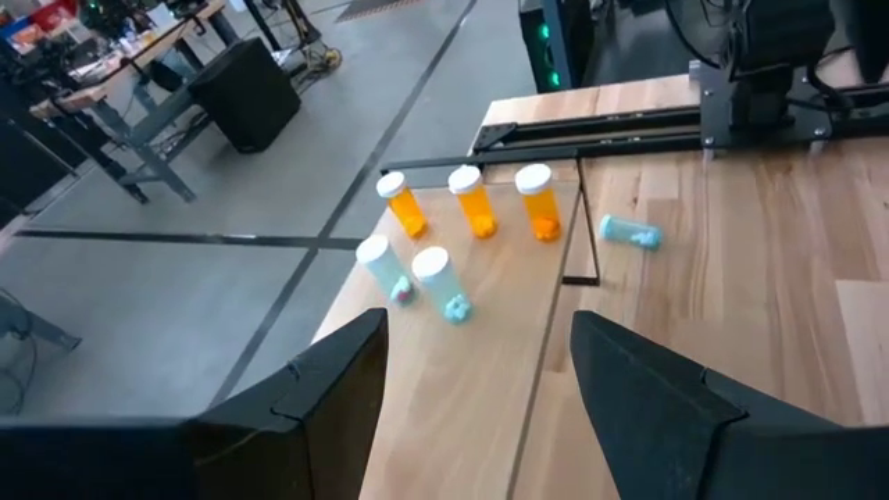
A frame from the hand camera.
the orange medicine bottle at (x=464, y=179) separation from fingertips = 25.6 centimetres
